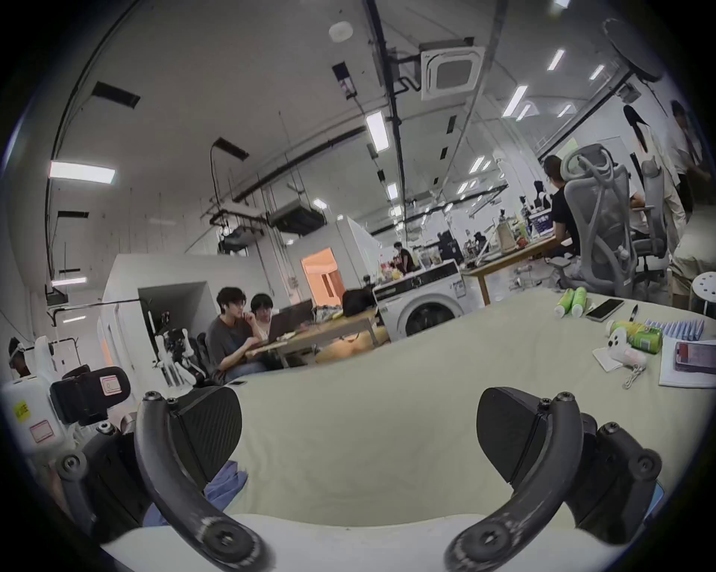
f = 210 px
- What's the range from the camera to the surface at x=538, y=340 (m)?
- Roughly 0.442 meters from the viewpoint.
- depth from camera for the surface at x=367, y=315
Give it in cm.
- The depth is 122.1 centimeters.
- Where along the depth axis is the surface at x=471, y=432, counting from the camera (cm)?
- Its depth is about 29.2 centimeters.
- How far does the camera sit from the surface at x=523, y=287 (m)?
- 2.460 meters or so.
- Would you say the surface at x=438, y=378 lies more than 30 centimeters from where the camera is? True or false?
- True.
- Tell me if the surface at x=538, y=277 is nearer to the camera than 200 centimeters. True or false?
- False.
